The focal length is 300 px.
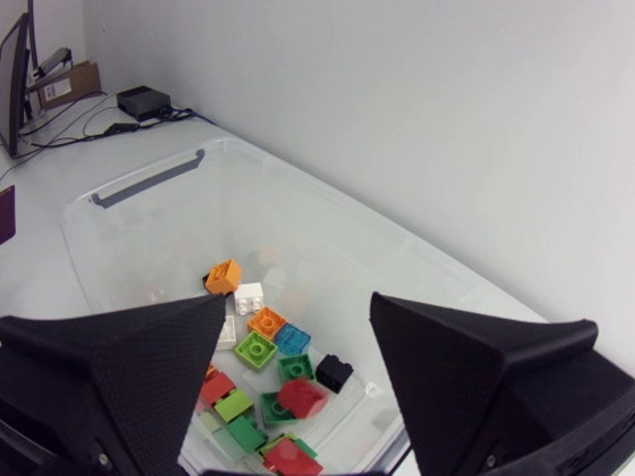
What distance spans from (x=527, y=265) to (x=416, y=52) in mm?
360

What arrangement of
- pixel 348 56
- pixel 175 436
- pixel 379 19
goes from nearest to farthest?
pixel 175 436
pixel 379 19
pixel 348 56

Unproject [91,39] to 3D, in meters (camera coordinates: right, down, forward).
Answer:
(-1.524, -1.343, 1.266)

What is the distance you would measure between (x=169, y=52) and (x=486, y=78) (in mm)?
899

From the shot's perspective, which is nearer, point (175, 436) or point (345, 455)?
point (175, 436)

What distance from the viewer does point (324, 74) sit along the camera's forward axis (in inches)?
18.55

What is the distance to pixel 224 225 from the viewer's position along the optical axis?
0.34 metres

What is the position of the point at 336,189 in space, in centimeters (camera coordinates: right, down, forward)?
(3.6, -9.0, 56.0)

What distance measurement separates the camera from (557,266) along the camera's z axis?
34.9 centimetres

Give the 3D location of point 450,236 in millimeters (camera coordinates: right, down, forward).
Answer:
(220, -1, 465)

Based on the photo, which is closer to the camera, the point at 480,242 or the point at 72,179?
the point at 480,242

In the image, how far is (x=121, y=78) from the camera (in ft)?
3.70

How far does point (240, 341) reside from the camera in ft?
1.02

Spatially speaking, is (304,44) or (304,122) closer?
(304,44)

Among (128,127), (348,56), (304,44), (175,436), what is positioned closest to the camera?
(175,436)

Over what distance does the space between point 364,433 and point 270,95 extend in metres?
0.60

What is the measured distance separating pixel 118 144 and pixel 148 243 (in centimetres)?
54.4

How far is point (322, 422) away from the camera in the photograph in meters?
0.26

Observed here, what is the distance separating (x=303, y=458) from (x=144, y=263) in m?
0.24

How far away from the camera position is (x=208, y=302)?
0.09 meters

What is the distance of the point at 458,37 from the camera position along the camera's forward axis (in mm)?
303

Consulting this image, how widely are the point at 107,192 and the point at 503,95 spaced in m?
0.46

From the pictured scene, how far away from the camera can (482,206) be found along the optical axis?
0.40 metres
